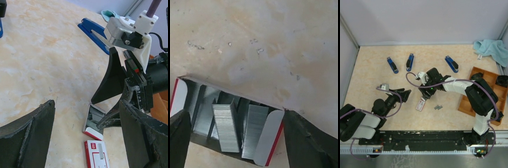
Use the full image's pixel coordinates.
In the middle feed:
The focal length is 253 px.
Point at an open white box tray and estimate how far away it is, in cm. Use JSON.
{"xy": [263, 140], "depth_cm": 15.8}
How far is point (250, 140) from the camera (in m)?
0.159
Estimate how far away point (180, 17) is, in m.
0.157
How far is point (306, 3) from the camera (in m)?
0.145
